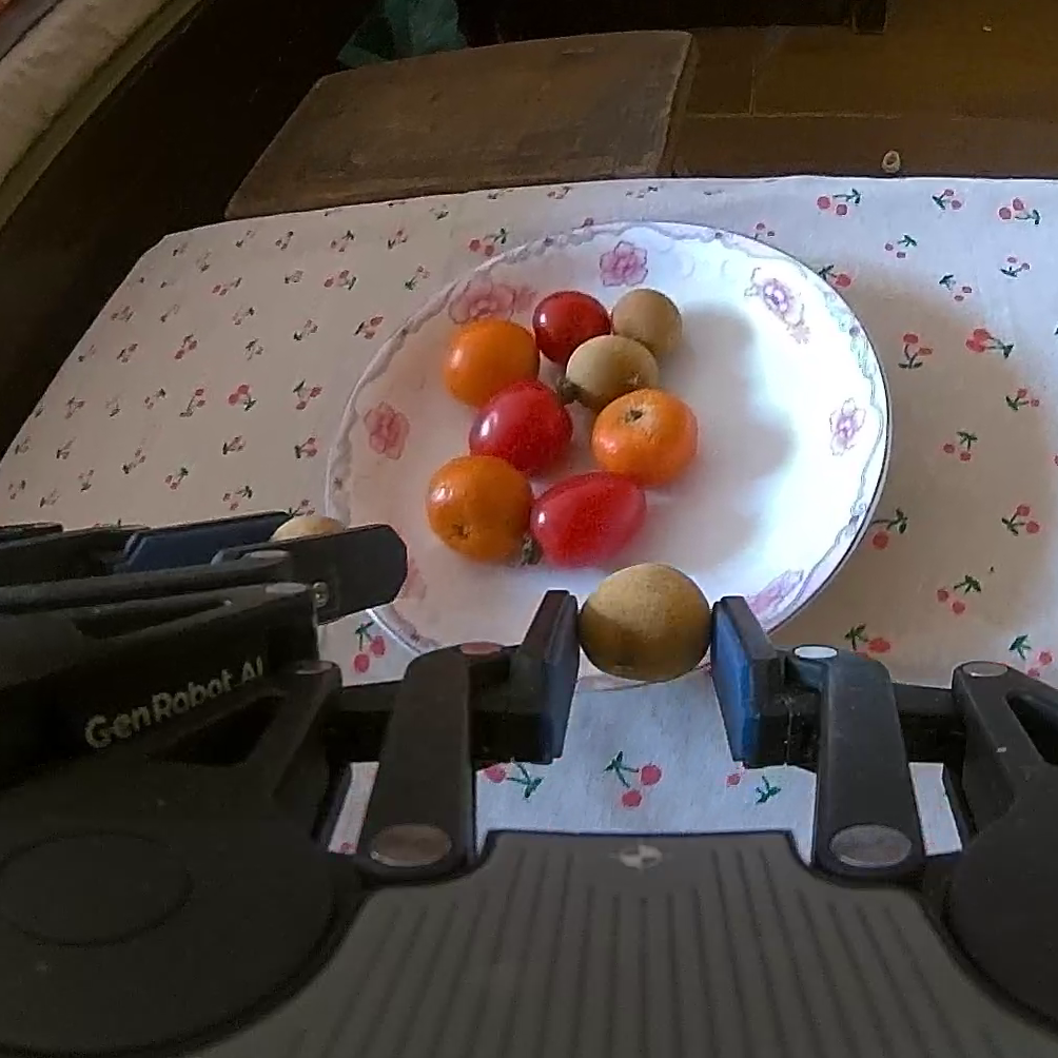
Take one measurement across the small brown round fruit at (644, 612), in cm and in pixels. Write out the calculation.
Actual span ≈ 2.2 cm
Edges: (644, 564), (644, 681)
Span in pixels = 681 - 564 = 117 px
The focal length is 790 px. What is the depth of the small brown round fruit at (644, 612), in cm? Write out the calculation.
Distance = focal length * actual span / span in pixels = 790 * 2.2 / 117 = 14.9 cm
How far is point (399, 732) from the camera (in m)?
0.076
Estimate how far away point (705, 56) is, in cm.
88.1
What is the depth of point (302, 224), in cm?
40.2
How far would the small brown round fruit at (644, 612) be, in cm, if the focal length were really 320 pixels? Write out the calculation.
Distance = focal length * actual span / span in pixels = 320 * 2.2 / 117 = 6.0 cm
